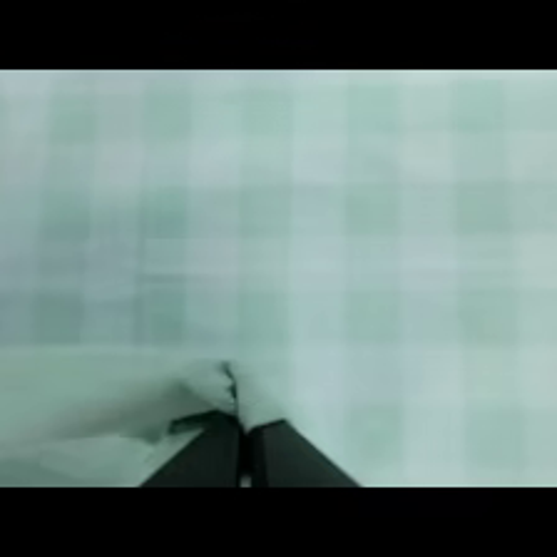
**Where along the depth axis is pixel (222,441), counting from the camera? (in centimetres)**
approx. 15.8 cm

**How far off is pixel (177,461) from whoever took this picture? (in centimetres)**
approx. 14.3 cm

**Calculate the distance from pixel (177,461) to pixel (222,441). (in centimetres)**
approx. 1.8 cm

